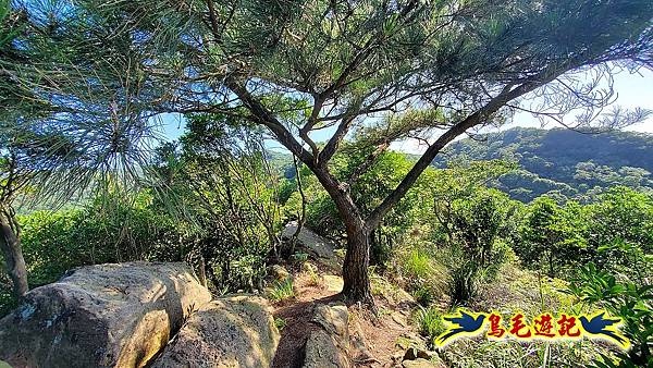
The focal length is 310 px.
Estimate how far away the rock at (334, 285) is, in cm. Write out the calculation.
Opposite edges: (323, 283), (343, 283)
Physical size ≈ 25.3 cm
Size in pixels = 343 - 323 = 20 px
Distance = focal length × physical size / size in pixels = 310 × 25.3 / 20 = 392.1 cm
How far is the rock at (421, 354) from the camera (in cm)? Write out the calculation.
Opposite edges: (404, 353), (435, 353)
Physical size ≈ 23.1 cm
Size in pixels = 435 - 404 = 31 px
Distance = focal length × physical size / size in pixels = 310 × 23.1 / 31 = 231.0 cm
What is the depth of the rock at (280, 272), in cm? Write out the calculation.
Opposite edges: (267, 270), (291, 276)
Physical size ≈ 28.7 cm
Size in pixels = √((291 - 267)² + (276 - 270)²) = 25 px
Distance = focal length × physical size / size in pixels = 310 × 28.7 / 25 = 355.9 cm
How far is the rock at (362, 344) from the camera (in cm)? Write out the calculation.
Opposite edges: (351, 322), (366, 364)
Physical size ≈ 35.1 cm
Size in pixels = √((366 - 351)² + (364 - 322)²) = 45 px
Distance = focal length × physical size / size in pixels = 310 × 35.1 / 45 = 241.8 cm
